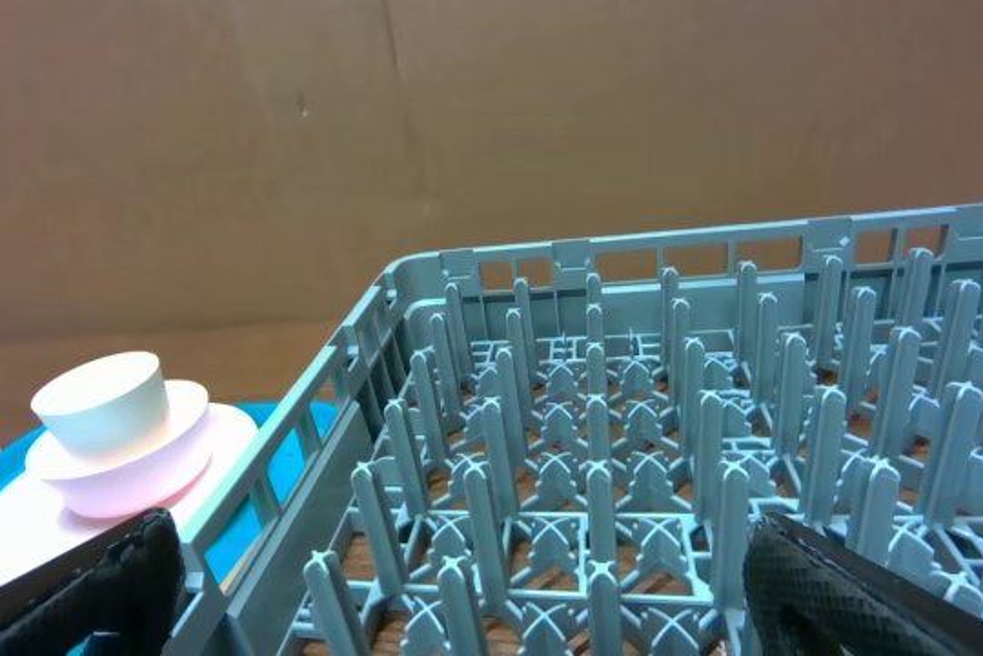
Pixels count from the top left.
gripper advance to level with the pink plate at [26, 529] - 0.217 m
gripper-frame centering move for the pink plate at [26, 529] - left: 0.284 m, down: 0.207 m
